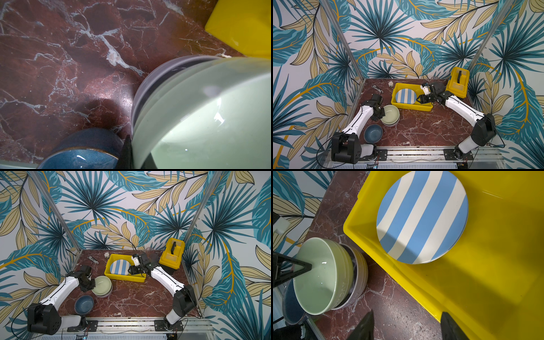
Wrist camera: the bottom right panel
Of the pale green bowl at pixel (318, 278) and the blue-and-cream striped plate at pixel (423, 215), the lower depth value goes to the blue-and-cream striped plate.
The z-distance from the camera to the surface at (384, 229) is 29 cm.
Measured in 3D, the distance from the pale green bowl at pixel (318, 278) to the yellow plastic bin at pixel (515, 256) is 44 cm.
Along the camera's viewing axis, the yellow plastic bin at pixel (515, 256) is 22 cm out.
